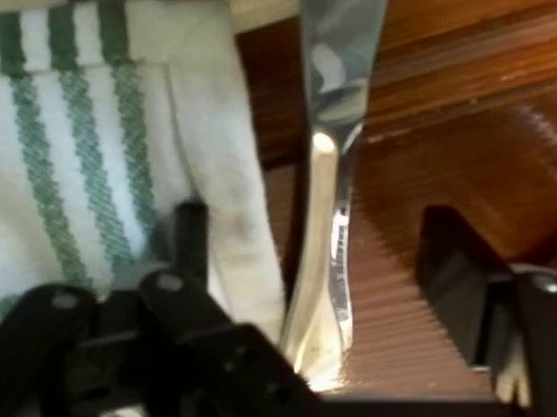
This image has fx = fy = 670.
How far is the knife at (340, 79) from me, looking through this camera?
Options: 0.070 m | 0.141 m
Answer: 0.141 m
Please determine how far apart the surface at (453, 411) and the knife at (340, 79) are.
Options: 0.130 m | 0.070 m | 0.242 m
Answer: 0.070 m
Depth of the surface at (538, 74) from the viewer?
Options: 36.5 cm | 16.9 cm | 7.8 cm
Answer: 16.9 cm
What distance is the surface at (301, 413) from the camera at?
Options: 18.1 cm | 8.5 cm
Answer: 8.5 cm
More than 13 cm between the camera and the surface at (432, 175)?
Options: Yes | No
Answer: Yes
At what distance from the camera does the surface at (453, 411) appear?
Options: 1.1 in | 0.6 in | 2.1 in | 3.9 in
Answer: 3.9 in
